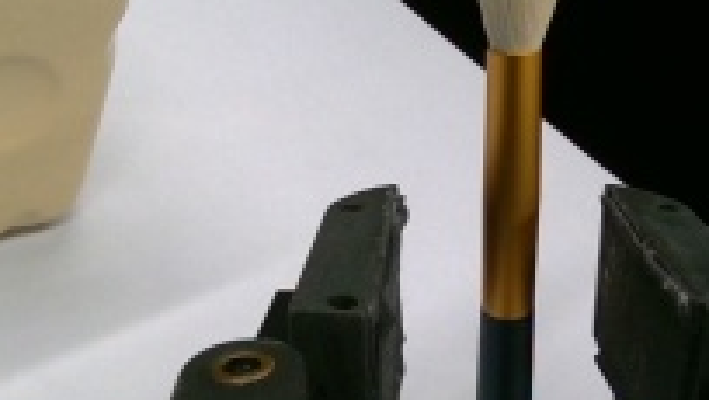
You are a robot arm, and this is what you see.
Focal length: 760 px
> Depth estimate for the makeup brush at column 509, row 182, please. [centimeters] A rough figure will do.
10 cm
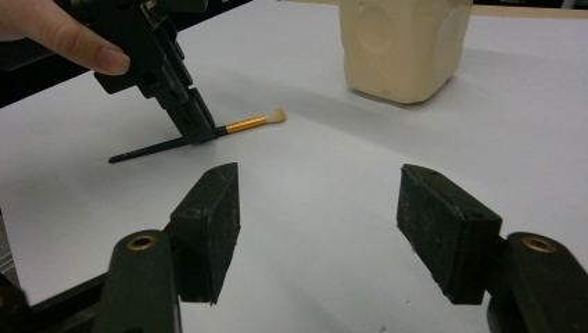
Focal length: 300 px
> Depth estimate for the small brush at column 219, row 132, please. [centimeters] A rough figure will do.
26 cm
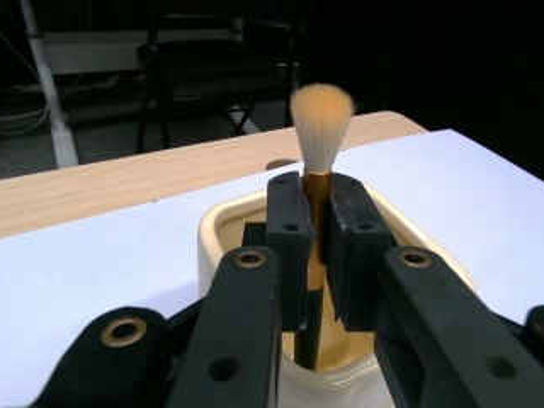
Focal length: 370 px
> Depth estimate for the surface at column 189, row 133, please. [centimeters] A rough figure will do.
157 cm
